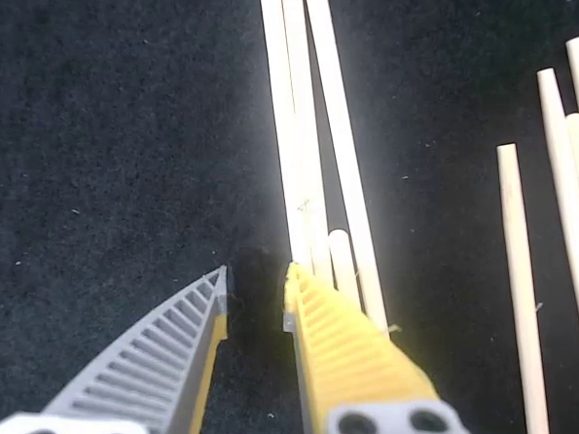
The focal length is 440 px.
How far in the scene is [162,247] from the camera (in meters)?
0.136

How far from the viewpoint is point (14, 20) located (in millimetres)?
130

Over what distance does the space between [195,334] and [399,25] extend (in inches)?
4.26

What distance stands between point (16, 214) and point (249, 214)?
7.0cm

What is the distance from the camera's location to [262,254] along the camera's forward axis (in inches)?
5.40

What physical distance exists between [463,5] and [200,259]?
4.45 inches

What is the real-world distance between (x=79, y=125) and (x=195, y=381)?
85 mm

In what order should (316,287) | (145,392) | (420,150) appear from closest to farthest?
(145,392)
(316,287)
(420,150)

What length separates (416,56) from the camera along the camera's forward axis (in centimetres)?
13.7

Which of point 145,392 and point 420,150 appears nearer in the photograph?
point 145,392

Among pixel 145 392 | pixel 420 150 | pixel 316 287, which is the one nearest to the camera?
pixel 145 392

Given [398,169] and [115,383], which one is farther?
[398,169]

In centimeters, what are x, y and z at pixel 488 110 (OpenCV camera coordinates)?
(6.2, -3.3, 13.8)

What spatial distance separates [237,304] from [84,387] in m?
0.058

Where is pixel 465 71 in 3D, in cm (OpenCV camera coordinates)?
(5.5, -4.5, 13.8)

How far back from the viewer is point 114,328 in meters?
0.135

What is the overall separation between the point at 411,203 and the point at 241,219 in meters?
0.053

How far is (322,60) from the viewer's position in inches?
5.33

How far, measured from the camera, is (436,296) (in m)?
0.140

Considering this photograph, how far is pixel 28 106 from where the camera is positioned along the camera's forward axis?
132 mm

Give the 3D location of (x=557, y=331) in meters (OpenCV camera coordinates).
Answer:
(0.086, 0.037, 0.142)

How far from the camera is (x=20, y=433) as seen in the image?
6.9 centimetres

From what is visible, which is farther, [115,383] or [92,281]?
[92,281]
